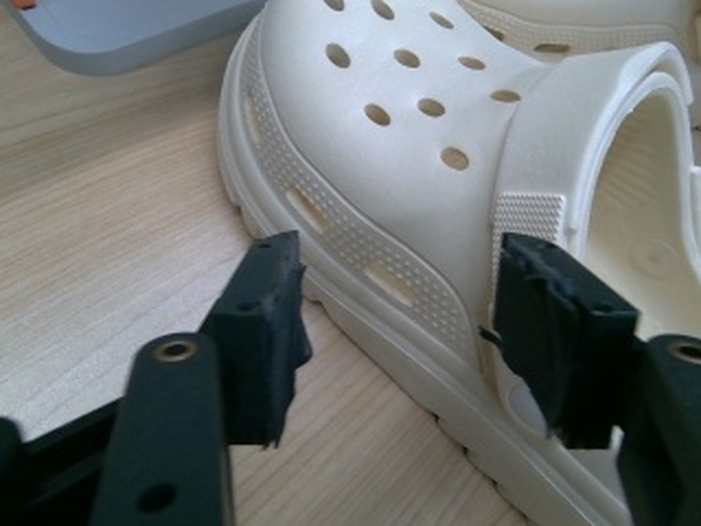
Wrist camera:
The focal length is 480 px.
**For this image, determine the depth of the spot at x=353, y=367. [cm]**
17.5 cm

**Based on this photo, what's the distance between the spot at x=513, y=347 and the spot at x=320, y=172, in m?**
0.079 m

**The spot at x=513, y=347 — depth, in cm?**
9.4 cm

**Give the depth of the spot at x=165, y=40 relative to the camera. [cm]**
20.0 cm

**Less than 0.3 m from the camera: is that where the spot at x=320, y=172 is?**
yep

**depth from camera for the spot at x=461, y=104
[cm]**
14.0 cm

